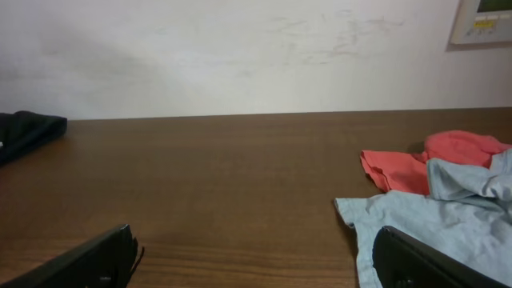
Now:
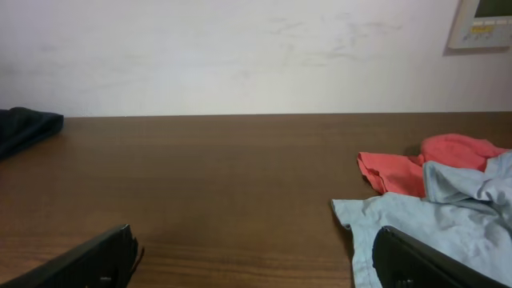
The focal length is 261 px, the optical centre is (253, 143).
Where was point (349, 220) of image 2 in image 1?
[352, 218]
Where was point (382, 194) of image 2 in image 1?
[385, 192]
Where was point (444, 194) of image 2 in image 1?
[448, 192]
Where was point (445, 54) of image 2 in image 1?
[447, 50]
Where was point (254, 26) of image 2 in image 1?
[255, 25]
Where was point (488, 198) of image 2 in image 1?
[493, 194]
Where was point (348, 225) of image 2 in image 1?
[352, 223]
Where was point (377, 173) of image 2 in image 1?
[380, 171]
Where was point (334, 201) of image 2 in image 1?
[338, 199]
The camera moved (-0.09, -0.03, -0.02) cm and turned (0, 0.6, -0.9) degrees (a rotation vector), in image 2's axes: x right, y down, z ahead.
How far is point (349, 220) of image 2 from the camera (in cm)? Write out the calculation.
In image 1: (352, 218)
Lens distortion: small
Without the rotation = (352, 218) rotated by (0, -0.6, 0.9) degrees = (348, 219)
Disparity in x = 348 − 349 = -1 px, too small to triangulate
Depth by eye ≈ 31.6 cm
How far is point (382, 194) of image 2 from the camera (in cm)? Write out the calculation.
In image 1: (385, 192)
Lens distortion: small
Without the rotation = (385, 192) rotated by (0, -0.6, 0.9) degrees = (381, 194)
Disparity in x = 381 − 382 = -1 px, too small to triangulate
Depth by eye ≈ 36.0 cm
